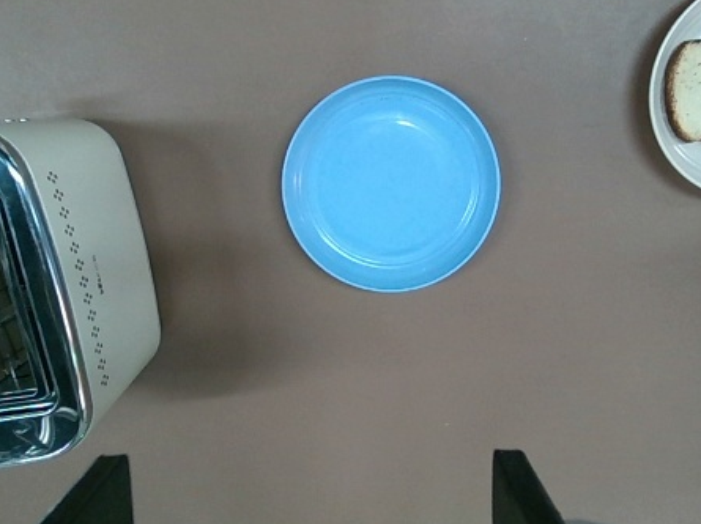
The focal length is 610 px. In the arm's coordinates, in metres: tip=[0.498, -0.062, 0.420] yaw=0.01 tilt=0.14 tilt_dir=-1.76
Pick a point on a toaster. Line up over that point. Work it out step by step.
Toaster: pixel (19, 206)
Where the gripper would land: (356, 199)
Error right in the picture ~ -0.220 m
Error up in the picture ~ 0.027 m
Picture right, in the arm's axes = (cos(yaw), sin(yaw)) = (cos(0.01), sin(0.01)) = (1.000, 0.010)
Picture up, in the arm's axes = (-sin(yaw), cos(yaw)) = (-0.010, 1.000)
Move = error right * picture right + error up * picture up = -0.220 * (1.000, 0.010) + 0.027 * (-0.010, 1.000) = (-0.220, 0.025) m
New position = tip + move = (0.498, -0.062) + (-0.220, 0.025) = (0.278, -0.037) m
Distance to move = sqrt((-0.220)**2 + 0.025**2) = 0.221 m
Lined up to begin with (within 0.02 m)? 0.221 >= 0.02, so no
